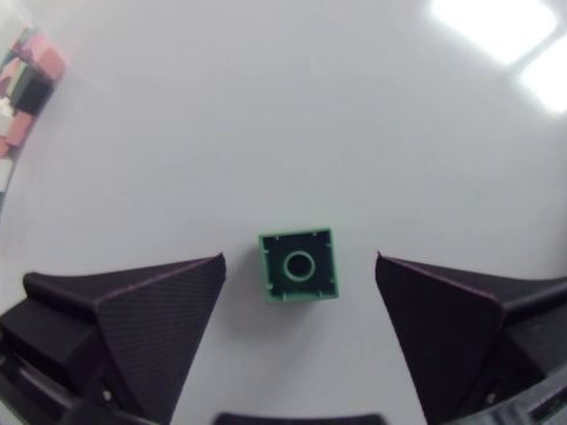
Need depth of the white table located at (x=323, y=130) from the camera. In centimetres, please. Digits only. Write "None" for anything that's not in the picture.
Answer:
13.7
